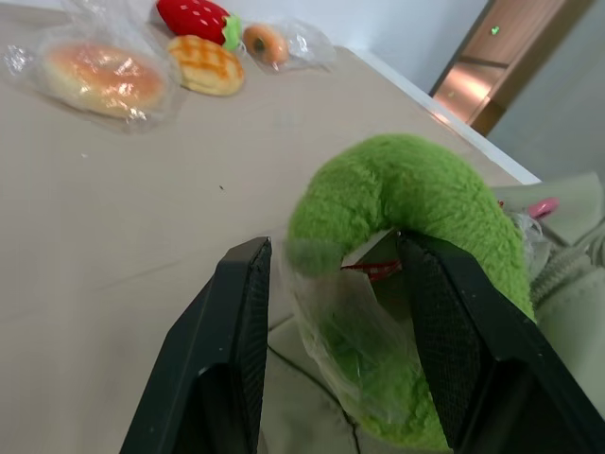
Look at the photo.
further back: the keychain @ x=415, y=189 or the surface at x=392, y=93: surface at x=392, y=93
point-to-point distance the surface at x=405, y=29–the keychain @ x=415, y=189 (cm): 96.8
farther of the surface at x=239, y=74 and the surface at x=405, y=29: surface at x=405, y=29
proximity winner the surface at x=288, y=123 vs the surface at x=230, y=310: surface at x=230, y=310
nearer to lens (the surface at x=346, y=240 / the surface at x=47, y=79): surface at x=346, y=240
straight-line distance the surface at x=47, y=79 to the surface at x=288, y=123 (cm): 24.4
distance the surface at x=346, y=240 to the surface at x=230, y=310 (cm): 4.4
Distance (the surface at x=239, y=74, the surface at x=392, y=93) (cm): 37.8
